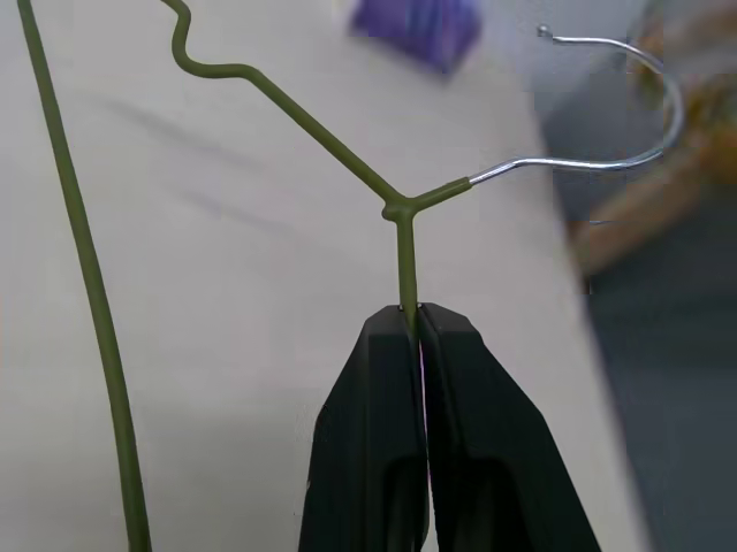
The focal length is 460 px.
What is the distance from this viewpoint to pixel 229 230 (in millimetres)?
206

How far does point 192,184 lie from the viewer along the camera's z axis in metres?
0.208

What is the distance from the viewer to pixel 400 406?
0.217ft

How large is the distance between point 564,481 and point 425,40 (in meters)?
0.426

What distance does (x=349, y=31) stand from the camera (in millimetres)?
366

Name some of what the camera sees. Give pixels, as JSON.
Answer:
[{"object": "wire hanger", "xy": [397, 212]}]

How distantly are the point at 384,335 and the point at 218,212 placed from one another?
0.151 metres

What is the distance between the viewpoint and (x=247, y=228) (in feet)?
0.691

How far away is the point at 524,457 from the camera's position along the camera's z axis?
0.061 metres

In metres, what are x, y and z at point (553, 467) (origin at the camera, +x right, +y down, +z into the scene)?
(0.026, 0.026, 0.060)

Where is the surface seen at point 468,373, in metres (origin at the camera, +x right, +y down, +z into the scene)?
(0.016, 0.015, 0.071)

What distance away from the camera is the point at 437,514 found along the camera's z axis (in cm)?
7.1

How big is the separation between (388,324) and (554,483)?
38 mm

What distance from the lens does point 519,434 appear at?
6.3 cm

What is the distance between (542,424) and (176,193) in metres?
0.184
